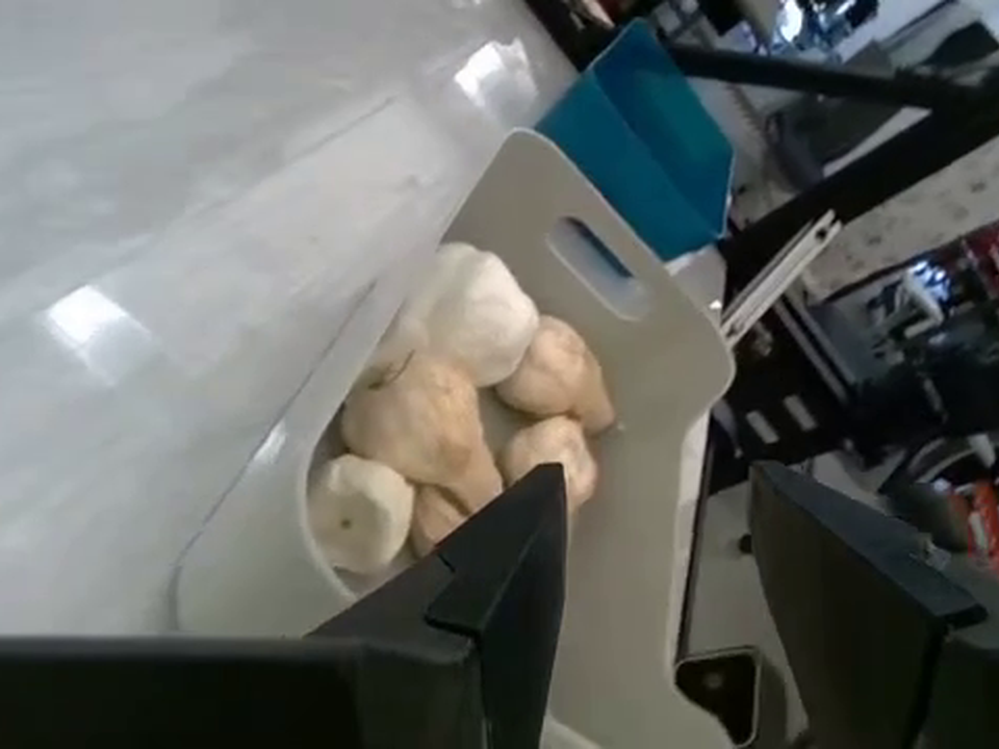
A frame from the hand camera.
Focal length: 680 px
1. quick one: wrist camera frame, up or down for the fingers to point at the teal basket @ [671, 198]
Up
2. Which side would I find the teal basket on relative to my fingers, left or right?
Right
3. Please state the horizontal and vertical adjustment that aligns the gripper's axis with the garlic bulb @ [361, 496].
2.9 inches left / 1.5 inches down
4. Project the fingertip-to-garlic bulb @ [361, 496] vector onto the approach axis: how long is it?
2.7 inches
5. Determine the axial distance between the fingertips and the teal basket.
12.2 inches
